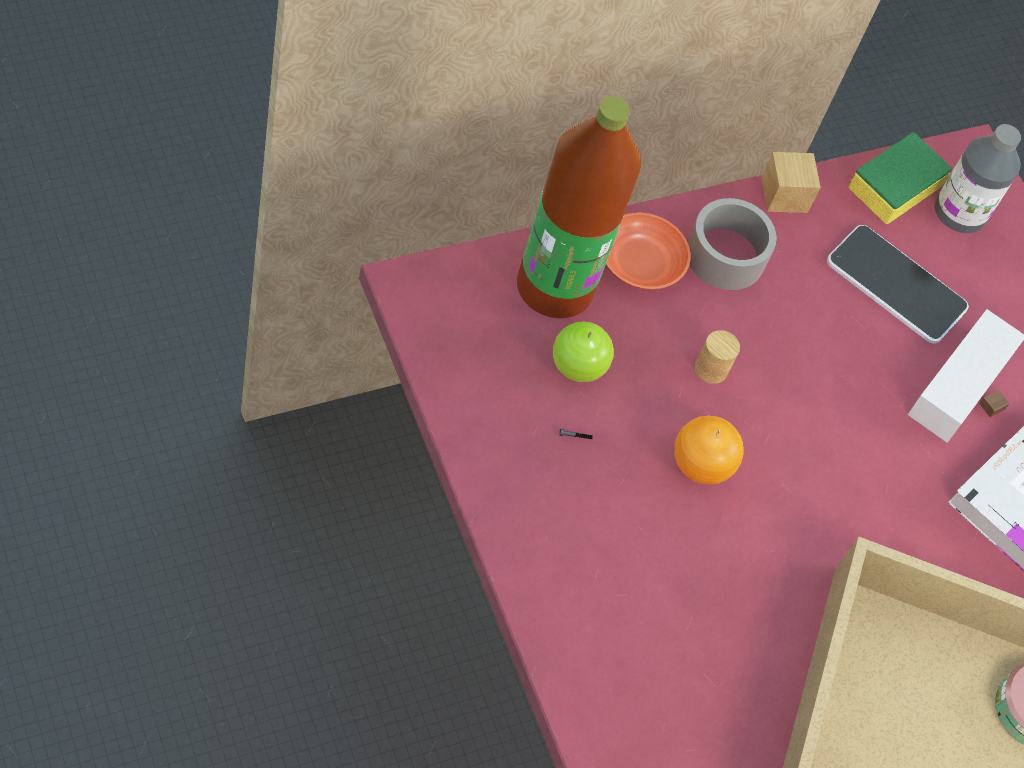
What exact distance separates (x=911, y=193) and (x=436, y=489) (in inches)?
37.41

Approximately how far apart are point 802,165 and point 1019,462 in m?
0.421

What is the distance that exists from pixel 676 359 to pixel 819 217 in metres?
0.280

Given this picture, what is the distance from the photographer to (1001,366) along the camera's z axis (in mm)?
2112

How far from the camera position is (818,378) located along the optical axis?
2115 mm

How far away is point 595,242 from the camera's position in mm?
1979

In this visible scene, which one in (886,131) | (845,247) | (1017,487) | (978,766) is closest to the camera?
(978,766)

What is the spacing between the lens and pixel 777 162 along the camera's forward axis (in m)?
2.199

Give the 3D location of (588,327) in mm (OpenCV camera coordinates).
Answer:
(81, -60, 2028)

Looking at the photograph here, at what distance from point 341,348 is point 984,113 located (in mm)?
1356

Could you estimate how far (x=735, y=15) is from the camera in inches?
95.92

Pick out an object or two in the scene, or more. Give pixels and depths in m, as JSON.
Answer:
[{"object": "cylinder", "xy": [717, 356], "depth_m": 2.046}]

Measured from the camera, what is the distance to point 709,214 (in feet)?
7.071

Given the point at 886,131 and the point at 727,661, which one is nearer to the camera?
the point at 727,661

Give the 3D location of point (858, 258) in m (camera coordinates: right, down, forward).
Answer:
(0.399, -0.144, 2.200)

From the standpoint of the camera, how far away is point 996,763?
190.9 centimetres

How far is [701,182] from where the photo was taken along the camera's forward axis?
2.772m

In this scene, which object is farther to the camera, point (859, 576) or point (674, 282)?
point (674, 282)
